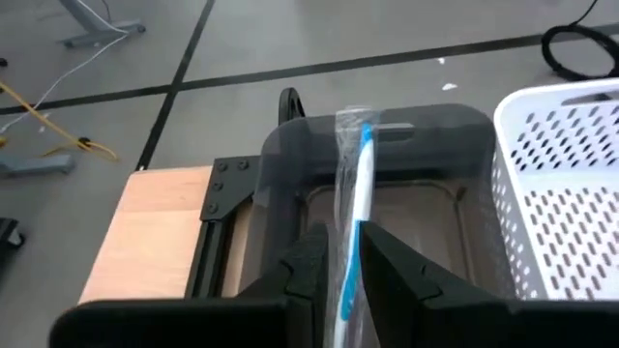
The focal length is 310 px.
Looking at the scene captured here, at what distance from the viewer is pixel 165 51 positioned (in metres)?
2.034

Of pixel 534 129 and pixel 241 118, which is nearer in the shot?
pixel 534 129

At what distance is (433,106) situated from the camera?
19.0cm

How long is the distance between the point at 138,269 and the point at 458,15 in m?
1.824

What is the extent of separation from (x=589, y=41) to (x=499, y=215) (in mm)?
1569

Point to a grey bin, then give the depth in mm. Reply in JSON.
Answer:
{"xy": [388, 184], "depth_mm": 256}

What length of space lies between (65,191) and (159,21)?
55.12 inches

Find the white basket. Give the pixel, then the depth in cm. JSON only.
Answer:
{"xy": [567, 184], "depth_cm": 22.3}

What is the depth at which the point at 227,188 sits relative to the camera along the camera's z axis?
0.262 m

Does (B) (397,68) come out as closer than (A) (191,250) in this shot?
No

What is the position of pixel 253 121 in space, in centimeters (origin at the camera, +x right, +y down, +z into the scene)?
(-28.0, -26.8, 150.8)

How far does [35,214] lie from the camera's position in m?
1.543

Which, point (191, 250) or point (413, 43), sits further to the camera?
point (413, 43)

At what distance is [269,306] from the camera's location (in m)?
0.035

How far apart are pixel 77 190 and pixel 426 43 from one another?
6.165 feet

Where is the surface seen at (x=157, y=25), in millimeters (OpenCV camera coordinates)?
(-1120, -1096, 2244)

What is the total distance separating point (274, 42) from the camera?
1.819 metres

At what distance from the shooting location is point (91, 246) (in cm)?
135.0

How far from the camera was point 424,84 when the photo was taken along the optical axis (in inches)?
54.52
